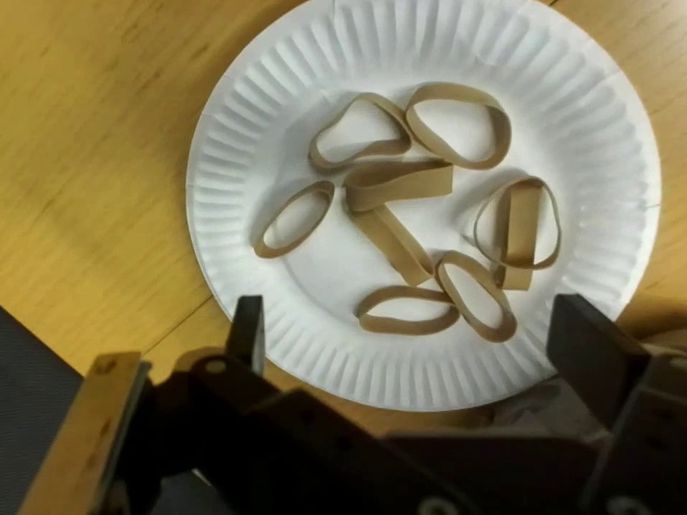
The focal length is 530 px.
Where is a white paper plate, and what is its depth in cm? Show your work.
Location: (244, 108)
Opposite edges: (186, 206), (660, 206)
Size in pixels = 660 - 186 = 474 px
Physical size: about 22.9 cm
Depth = focal length * physical size / size in pixels = 530 * 22.9 / 474 = 25.6 cm
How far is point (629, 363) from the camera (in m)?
0.118
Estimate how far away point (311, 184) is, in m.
0.275
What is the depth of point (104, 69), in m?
0.275
